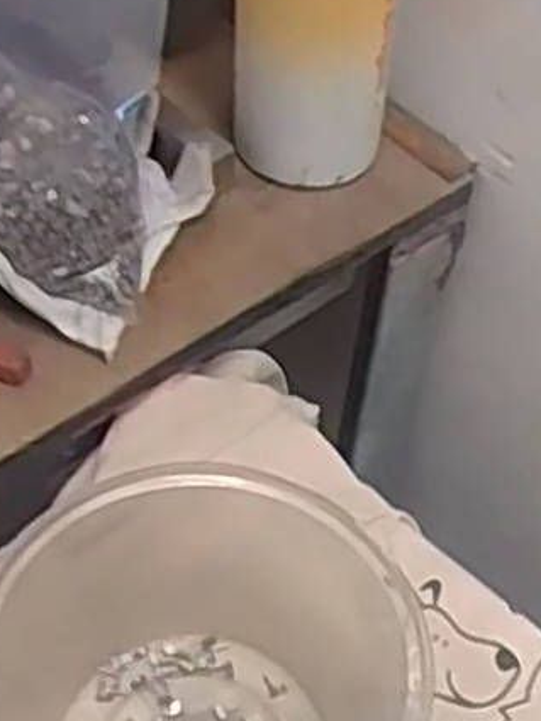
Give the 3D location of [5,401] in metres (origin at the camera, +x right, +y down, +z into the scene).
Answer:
(-0.105, 0.016, 0.482)

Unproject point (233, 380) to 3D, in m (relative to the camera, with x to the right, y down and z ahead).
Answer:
(-0.017, 0.009, 0.541)

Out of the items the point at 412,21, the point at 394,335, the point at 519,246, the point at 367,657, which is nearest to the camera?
the point at 367,657

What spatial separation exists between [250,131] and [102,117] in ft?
0.231

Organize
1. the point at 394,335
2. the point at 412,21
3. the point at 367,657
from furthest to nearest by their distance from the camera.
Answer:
the point at 394,335, the point at 412,21, the point at 367,657

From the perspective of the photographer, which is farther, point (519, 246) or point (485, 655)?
point (519, 246)

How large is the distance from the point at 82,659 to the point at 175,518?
0.064m

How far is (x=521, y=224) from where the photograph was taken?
0.586m

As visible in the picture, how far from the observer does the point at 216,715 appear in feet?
1.455

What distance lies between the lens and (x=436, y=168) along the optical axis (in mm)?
588

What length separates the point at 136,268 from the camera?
519 millimetres

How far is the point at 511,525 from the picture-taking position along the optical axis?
0.700m

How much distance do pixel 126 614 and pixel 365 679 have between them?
0.095m

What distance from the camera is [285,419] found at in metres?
0.536

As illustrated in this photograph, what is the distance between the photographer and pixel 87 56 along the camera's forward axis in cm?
54.5

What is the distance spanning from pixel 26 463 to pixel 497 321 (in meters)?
0.276

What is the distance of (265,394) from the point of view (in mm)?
542

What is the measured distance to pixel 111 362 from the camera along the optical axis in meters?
0.497

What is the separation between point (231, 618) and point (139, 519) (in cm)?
5.2

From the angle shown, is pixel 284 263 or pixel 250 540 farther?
pixel 284 263

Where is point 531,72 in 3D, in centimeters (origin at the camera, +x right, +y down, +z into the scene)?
(12.3, -13.5, 56.1)

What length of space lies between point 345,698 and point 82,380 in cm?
16.3
